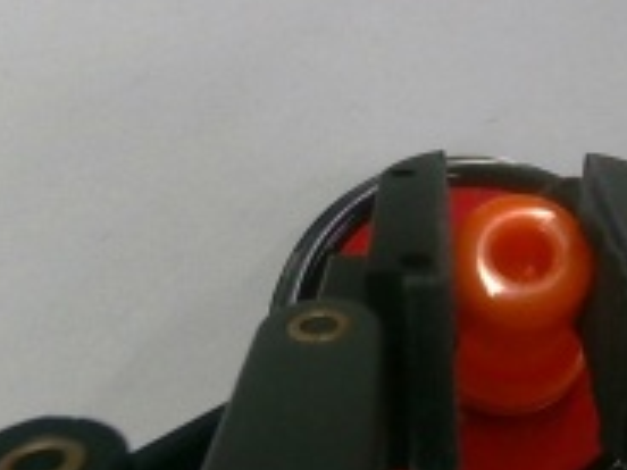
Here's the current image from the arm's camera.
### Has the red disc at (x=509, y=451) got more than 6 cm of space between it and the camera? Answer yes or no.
yes

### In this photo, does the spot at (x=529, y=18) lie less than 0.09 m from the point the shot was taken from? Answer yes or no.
no

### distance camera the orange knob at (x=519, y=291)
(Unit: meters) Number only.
0.095

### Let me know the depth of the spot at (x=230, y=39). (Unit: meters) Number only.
0.166

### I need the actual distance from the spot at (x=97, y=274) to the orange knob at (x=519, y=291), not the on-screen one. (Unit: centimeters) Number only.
8.1

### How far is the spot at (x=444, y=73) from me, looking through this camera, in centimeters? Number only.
15.8

